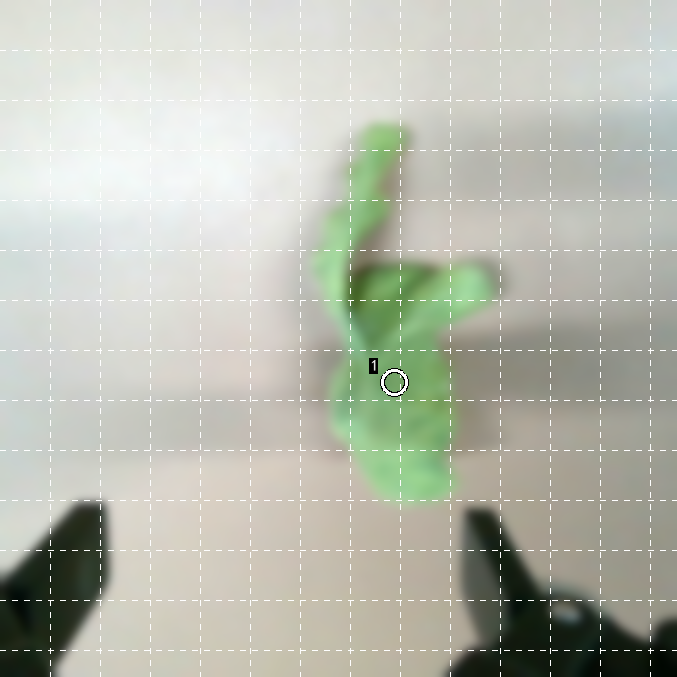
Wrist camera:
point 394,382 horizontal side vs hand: right
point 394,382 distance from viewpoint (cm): 25
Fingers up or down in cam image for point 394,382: up
